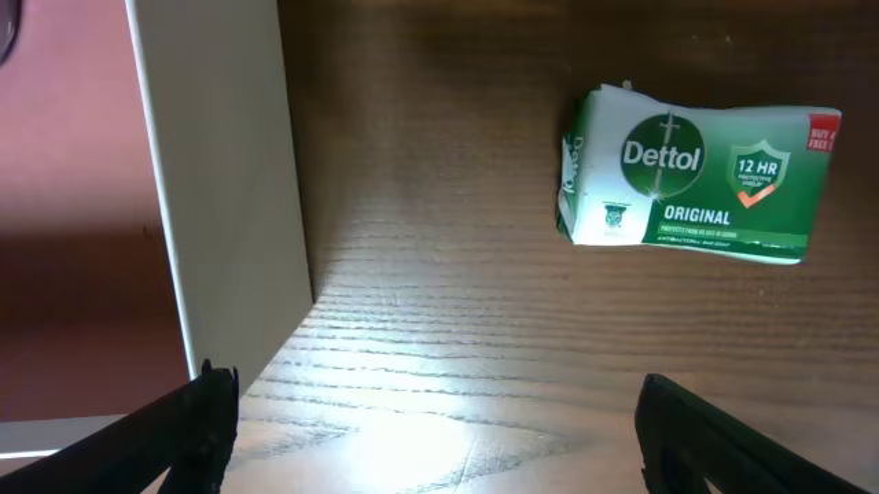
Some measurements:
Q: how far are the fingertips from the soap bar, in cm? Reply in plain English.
Looks like 11.7 cm.
